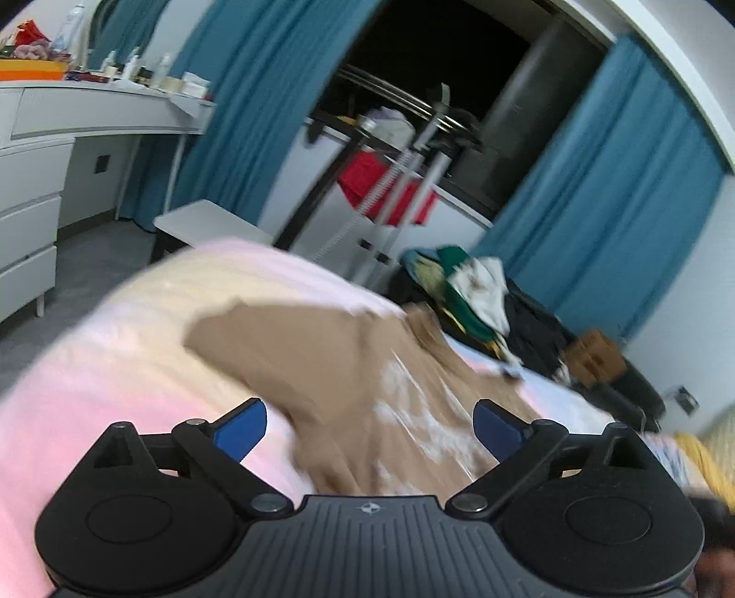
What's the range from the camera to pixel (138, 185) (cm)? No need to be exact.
about 144 centimeters
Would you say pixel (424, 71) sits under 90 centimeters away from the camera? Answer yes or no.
no
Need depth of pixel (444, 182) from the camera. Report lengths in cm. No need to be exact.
about 156 centimeters
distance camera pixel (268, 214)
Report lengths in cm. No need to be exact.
about 171 centimeters
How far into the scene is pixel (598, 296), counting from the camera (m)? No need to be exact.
about 1.72 meters
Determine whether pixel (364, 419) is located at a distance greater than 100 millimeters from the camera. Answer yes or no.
yes
